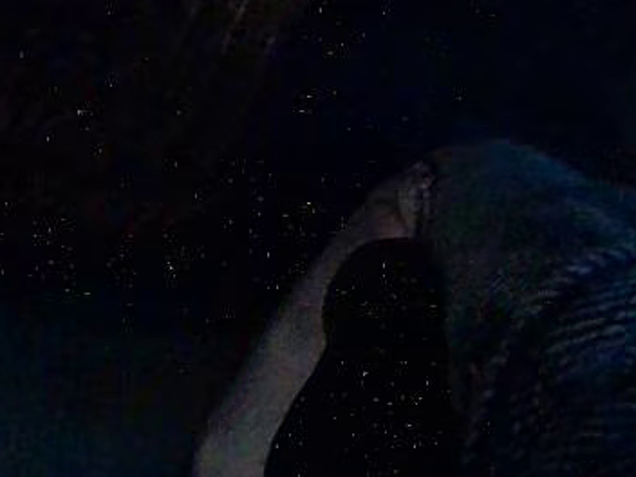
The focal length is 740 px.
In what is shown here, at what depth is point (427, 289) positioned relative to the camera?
82mm

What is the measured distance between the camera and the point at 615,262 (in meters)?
0.057

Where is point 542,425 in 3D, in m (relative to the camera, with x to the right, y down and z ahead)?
(0.018, 0.015, 0.056)

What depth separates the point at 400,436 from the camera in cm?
6.4

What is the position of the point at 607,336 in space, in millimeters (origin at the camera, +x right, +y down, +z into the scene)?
(22, 7, 54)

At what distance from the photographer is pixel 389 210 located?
117 millimetres

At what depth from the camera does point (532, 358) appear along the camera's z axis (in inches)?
2.27

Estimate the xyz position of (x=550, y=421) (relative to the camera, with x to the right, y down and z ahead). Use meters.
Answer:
(0.018, 0.014, 0.056)

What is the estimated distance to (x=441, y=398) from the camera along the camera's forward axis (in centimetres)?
6.8

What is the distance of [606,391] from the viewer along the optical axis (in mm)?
53

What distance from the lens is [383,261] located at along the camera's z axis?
89 mm

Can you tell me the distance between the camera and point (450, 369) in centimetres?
7.0
